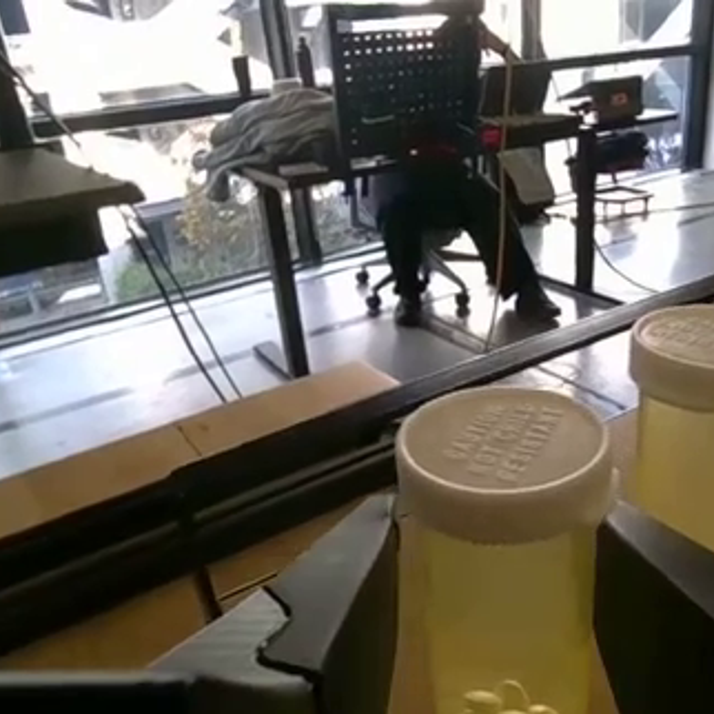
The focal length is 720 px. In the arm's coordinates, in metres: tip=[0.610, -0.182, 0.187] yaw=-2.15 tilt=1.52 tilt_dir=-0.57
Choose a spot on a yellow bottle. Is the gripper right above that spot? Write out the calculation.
Yellow bottle: at (502, 588)
Spot straight below the gripper: (503, 521)
Error right in the picture ≈ -0.002 m
Error up in the picture ≈ -0.019 m
Picture right, in the arm's axes = (cos(yaw), sin(yaw)) = (cos(-2.15), sin(-2.15)) = (-0.547, -0.837)
Picture up, in the arm's axes = (-sin(yaw), cos(yaw)) = (0.837, -0.547)
Move = error right × picture right + error up × picture up = -0.002 × (-0.547, -0.837) + (-0.019) × (0.837, -0.547) = (-0.015, 0.012) m
Goal = tip + move = (0.610, -0.182) + (-0.015, 0.012) = (0.595, -0.170) m
Length of the move = √((-0.015)² + 0.012²) = 0.019 m
Lined up (within 0.02 m)? 0.019 < 0.02, so yes
